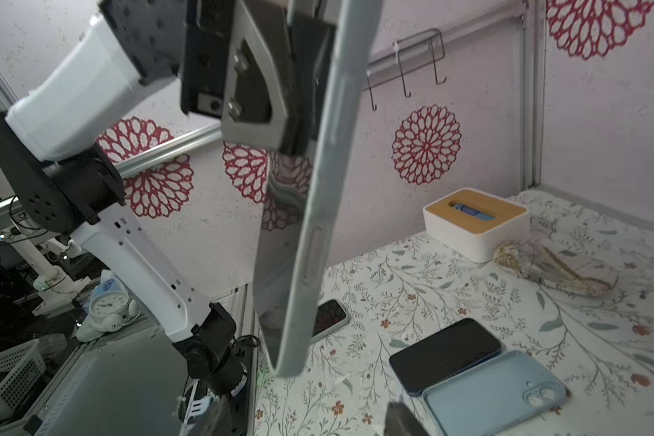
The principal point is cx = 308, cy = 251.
> Starting at the gripper's fingertips, how far do you go along each camera axis (x forward, y left, z up) to get to the black phone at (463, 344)? Answer in centimeters as x, y, z.
(33.6, -22.5, -7.8)
